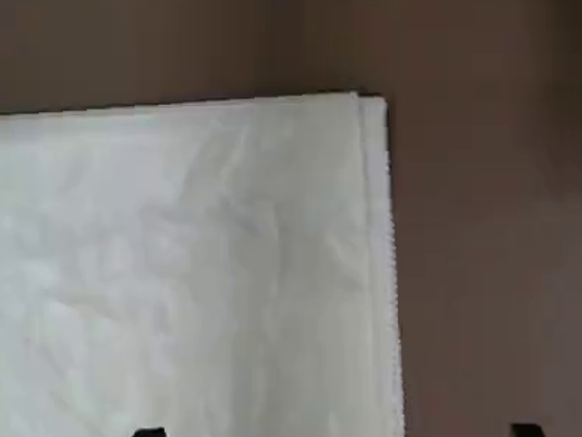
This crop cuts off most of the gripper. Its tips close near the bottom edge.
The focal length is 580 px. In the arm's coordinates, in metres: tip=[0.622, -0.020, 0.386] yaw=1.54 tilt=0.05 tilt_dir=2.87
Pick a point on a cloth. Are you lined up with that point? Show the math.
Cloth: pixel (115, 271)
Going straight down, the gripper lands at: (363, 257)
Error right in the picture ~ -0.226 m
Error up in the picture ~ -0.011 m
Picture right, in the arm's axes = (cos(yaw), sin(yaw)) = (cos(1.54), sin(1.54)) = (0.031, 1.000)
Picture up, in the arm's axes = (-sin(yaw), cos(yaw)) = (-1.000, 0.031)
Move = error right * picture right + error up * picture up = -0.226 * (0.031, 1.000) + (-0.011) * (-1.000, 0.031) = (0.004, -0.226) m
Goal = tip + move = (0.622, -0.020) + (0.004, -0.226) = (0.626, -0.246) m
Distance to move = sqrt(0.004**2 + (-0.226)**2) = 0.226 m
Lined up (within 0.02 m)? 0.226 >= 0.02, so no
